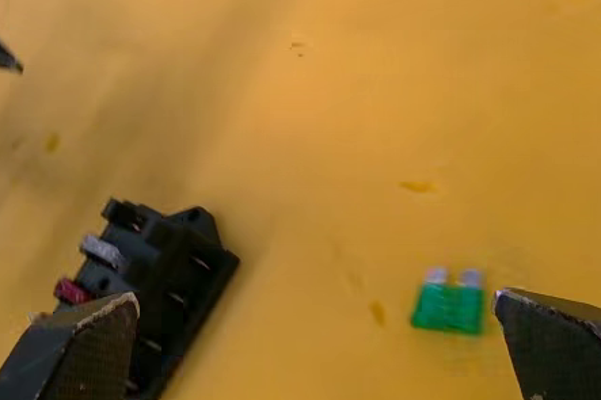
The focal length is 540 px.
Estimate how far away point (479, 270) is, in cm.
14.8
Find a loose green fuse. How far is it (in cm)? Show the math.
Location: (441, 304)
Edge pixels: (417, 297), (483, 303)
Apparent size = sqrt((483 - 417)^2 + (303 - 297)^2) = 66 px
True size: about 1.7 cm
Depth = focal length * true size / apparent size = 540 * 1.7 / 66 = 13.9 cm
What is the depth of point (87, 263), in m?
0.192
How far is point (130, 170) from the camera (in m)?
0.248
